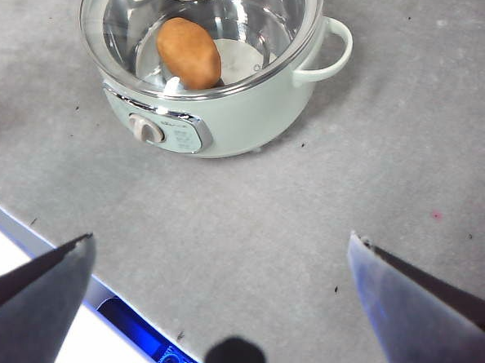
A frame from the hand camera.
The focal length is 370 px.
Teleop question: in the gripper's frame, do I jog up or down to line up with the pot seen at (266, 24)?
Move the gripper up.
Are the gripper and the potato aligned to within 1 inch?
no
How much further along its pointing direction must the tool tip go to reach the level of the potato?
I'd say 11.0 inches.
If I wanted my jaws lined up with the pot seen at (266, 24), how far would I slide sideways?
Approximately 1.8 inches right.
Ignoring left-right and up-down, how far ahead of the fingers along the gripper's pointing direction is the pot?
About 14.8 inches along the axis.
